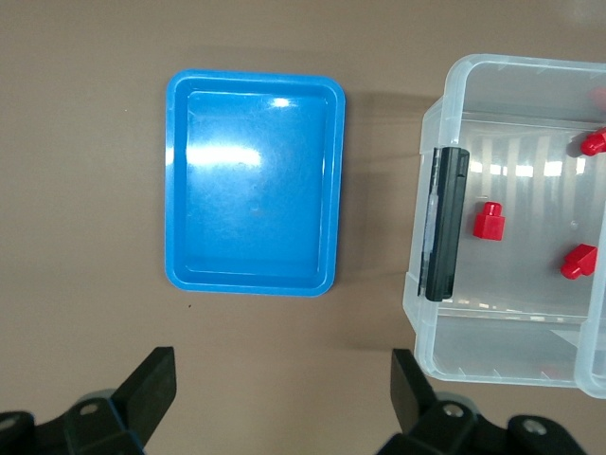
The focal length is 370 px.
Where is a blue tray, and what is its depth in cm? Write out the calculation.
Pixel: (256, 139)
Edges: (246, 292), (257, 74)
Apparent size = √((257 − 246)² + (292 − 74)²) = 218 px
Actual size ≈ 32.9 cm
Depth = focal length × actual size ÷ apparent size = 370 × 32.9 ÷ 218 = 55.8 cm
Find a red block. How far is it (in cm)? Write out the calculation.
Pixel: (489, 227)
Edges: (487, 239), (493, 202)
Apparent size = √((493 − 487)² + (239 − 202)²) = 37 px
Actual size ≈ 5.8 cm
Depth = focal length × actual size ÷ apparent size = 370 × 5.8 ÷ 37 = 58.0 cm
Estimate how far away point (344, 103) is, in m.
0.542
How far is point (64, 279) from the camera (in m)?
0.599
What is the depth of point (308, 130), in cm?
57.2
